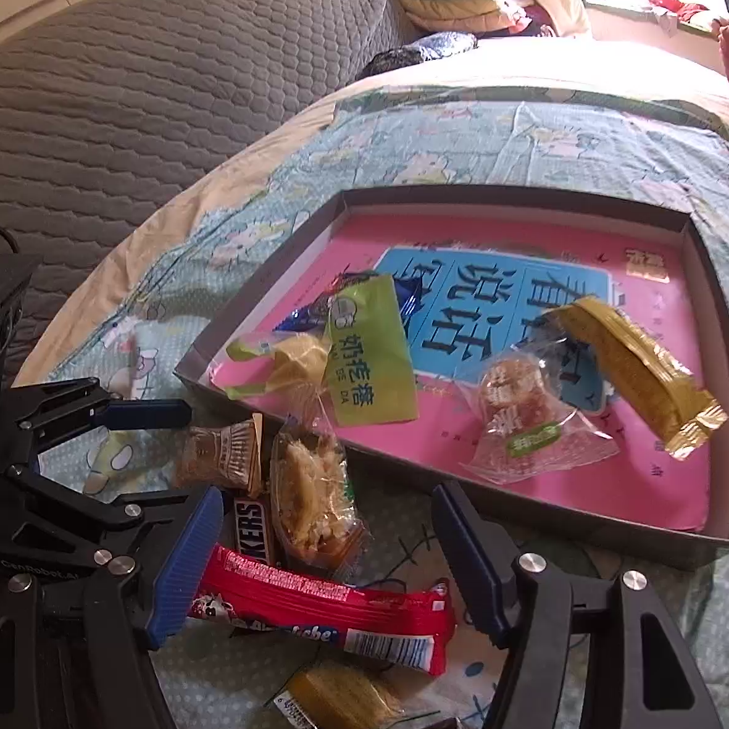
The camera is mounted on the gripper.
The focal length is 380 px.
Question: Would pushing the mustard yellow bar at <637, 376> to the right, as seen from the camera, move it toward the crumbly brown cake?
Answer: no

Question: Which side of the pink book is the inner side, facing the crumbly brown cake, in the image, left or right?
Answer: left

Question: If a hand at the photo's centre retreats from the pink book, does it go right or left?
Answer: left

